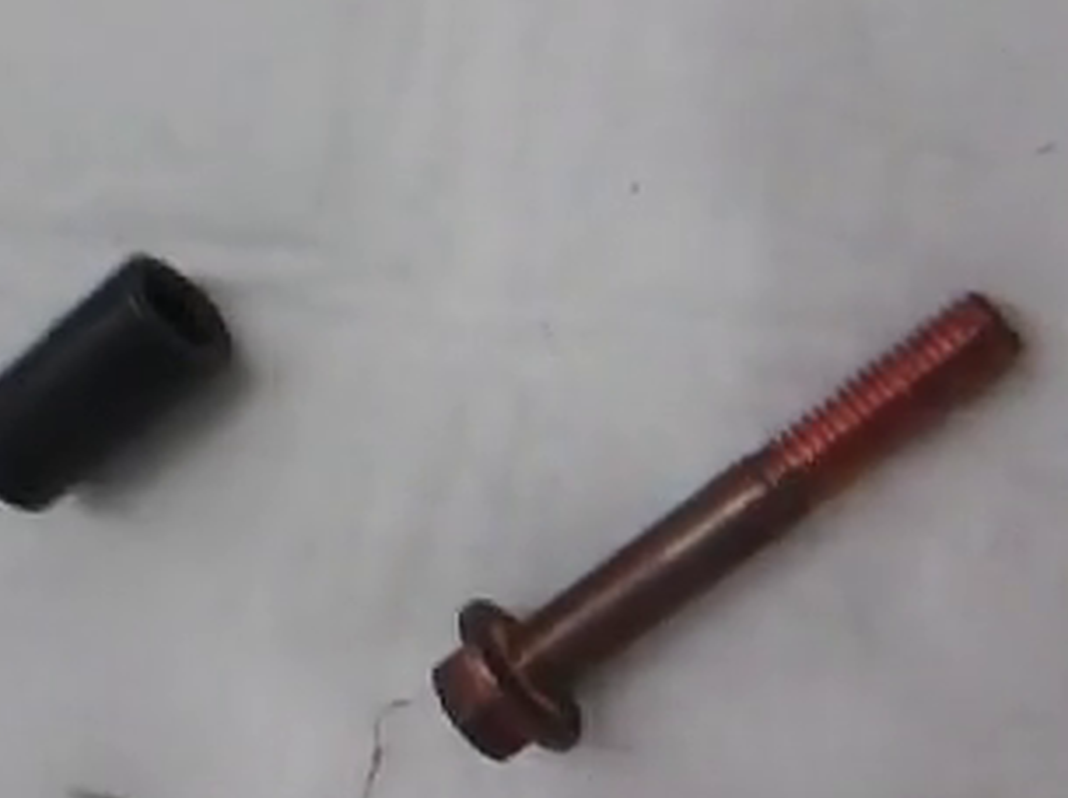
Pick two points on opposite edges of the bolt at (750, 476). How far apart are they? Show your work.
Real size ~ 6.9 cm
Edge pixels: (461, 727), (945, 308)
Apparent size = sqrt((945 - 461)**2 + (727 - 308)**2) = 640 px
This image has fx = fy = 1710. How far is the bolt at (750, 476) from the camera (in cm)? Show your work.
Depth = focal length * real size / apparent size = 1710 * 6.9 / 640 = 18.4 cm
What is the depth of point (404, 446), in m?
0.20
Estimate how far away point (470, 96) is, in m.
0.19
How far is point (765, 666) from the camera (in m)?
0.18
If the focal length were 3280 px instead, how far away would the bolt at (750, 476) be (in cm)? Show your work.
Depth = focal length * real size / apparent size = 3280 * 6.9 / 640 = 35.4 cm
